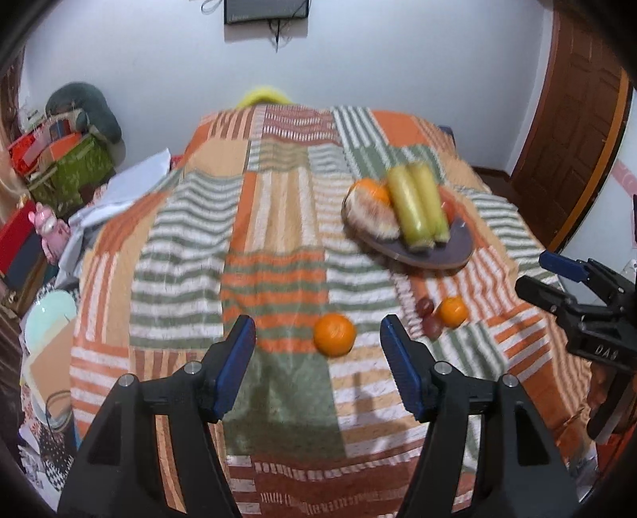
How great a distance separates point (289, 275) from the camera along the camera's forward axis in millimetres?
254

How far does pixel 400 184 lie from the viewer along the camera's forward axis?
282mm

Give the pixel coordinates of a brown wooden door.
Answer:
(573, 132)

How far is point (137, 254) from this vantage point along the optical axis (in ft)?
0.753

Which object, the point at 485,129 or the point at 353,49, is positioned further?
the point at 485,129

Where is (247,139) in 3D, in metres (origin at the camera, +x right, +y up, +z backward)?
(-0.145, 0.237, -0.440)

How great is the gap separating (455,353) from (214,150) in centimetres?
49.4

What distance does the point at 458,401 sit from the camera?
0.176 feet

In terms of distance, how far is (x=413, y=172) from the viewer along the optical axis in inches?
11.56

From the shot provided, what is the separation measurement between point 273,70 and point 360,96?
1.648ft

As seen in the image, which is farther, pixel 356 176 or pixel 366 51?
pixel 366 51

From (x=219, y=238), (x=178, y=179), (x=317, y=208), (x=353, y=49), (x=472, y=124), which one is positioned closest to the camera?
(x=219, y=238)

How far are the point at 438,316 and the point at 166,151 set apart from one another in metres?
0.897

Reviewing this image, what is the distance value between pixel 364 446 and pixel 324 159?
44.1 cm

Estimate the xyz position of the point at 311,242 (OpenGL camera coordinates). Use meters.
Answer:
(-0.010, 0.016, -0.280)

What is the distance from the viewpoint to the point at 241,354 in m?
0.096

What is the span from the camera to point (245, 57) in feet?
2.895

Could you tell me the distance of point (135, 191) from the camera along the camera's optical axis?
0.530 m
